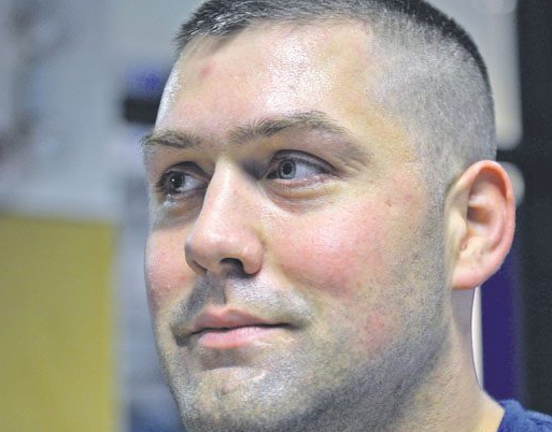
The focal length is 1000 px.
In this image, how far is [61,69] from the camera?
3.09 meters

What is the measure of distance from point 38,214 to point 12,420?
1.98ft

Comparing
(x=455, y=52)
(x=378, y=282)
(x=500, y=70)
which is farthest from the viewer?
(x=500, y=70)

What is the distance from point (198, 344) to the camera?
3.77 ft

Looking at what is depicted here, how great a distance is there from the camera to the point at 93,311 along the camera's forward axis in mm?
3048

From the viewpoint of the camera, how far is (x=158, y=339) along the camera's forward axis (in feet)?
4.01

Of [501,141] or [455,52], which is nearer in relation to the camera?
[455,52]

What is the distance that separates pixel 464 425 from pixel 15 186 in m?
2.00

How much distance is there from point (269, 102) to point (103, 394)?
6.70ft

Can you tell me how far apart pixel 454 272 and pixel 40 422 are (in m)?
1.96

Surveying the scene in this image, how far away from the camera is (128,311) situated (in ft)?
14.7

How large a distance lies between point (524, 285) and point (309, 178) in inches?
89.2

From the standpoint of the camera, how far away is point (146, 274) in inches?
50.2

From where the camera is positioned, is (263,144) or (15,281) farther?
(15,281)

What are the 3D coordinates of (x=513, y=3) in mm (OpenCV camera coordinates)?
(819, -732, 3456)

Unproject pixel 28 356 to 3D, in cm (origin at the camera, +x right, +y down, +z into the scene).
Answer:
(-72, 41, 291)

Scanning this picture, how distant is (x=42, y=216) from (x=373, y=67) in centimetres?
194

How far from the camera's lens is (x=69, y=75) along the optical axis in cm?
308

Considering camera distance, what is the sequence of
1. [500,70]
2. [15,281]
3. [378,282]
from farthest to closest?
[500,70]
[15,281]
[378,282]

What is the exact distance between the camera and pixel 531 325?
3.25 meters

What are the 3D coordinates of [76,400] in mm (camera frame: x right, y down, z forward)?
(-595, 552, 2988)

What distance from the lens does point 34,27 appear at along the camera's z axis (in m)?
3.02

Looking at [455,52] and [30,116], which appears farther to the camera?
[30,116]
